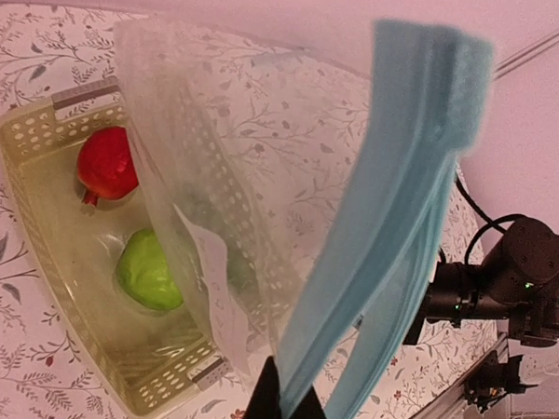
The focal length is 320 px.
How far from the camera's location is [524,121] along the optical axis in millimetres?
685

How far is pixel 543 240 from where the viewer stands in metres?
0.196

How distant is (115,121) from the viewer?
12.51 inches

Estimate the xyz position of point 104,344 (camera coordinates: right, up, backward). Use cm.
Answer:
(-17.6, -13.5, -26.7)

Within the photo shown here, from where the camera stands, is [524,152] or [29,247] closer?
[29,247]

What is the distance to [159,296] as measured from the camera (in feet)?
0.849

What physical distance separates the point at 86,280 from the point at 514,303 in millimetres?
411

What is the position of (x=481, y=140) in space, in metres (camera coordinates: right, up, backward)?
(0.603, 0.207, -0.805)

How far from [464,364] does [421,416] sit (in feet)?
0.629

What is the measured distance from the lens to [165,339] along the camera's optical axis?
0.994 ft

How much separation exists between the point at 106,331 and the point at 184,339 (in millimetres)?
84

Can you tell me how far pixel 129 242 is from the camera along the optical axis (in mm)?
262

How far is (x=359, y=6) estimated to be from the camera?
0.498 metres

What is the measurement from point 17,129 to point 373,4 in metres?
0.594

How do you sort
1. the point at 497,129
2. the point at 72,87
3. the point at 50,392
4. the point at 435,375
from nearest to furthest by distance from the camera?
the point at 50,392, the point at 72,87, the point at 435,375, the point at 497,129

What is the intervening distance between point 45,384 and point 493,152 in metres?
1.071

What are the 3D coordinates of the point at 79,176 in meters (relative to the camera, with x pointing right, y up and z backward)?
(-0.193, 0.031, -0.265)

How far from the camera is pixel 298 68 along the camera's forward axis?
555 millimetres

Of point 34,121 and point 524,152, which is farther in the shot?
point 524,152

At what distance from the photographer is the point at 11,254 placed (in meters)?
0.241

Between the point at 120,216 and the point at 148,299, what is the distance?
0.358 feet

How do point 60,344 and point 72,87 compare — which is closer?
point 60,344

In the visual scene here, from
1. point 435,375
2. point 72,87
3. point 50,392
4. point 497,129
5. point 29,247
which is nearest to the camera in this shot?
point 29,247
